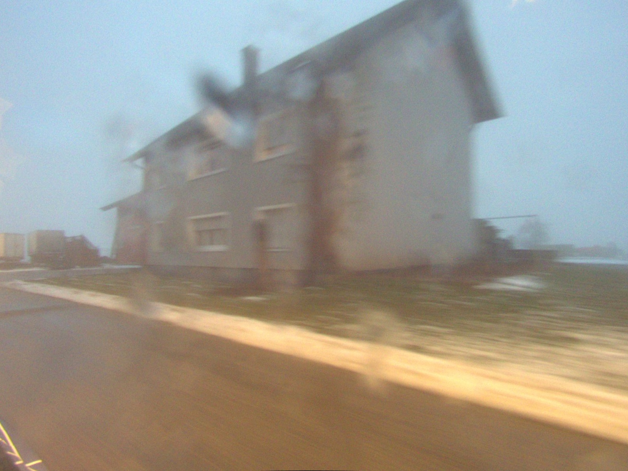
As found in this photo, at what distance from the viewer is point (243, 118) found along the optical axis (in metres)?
1.80

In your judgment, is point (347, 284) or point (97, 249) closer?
point (347, 284)

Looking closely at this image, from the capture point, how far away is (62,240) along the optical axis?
105ft

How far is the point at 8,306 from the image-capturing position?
28.9 feet

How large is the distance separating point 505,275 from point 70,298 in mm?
10590

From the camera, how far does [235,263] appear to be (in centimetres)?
1305

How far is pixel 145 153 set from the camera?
57.0 feet

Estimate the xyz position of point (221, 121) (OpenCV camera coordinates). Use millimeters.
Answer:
(-388, -467, 1645)

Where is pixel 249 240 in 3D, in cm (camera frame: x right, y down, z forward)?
(-206, 16, 1254)

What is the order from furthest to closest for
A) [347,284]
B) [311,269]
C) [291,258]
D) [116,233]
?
[116,233] → [291,258] → [311,269] → [347,284]

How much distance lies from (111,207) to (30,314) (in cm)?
2600

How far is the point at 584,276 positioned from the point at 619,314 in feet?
19.0

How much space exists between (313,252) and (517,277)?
193 inches

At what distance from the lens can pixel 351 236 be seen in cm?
1123

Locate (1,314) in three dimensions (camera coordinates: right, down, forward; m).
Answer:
(-6.28, 1.56, 7.85)

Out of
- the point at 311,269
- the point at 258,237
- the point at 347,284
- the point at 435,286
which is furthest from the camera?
the point at 258,237

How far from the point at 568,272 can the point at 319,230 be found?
7092 mm

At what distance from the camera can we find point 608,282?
8954mm

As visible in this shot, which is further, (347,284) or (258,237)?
(258,237)

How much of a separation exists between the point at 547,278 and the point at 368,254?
4629mm

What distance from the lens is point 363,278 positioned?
920 cm

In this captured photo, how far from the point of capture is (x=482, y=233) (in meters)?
19.2

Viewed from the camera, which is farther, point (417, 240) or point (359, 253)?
point (417, 240)
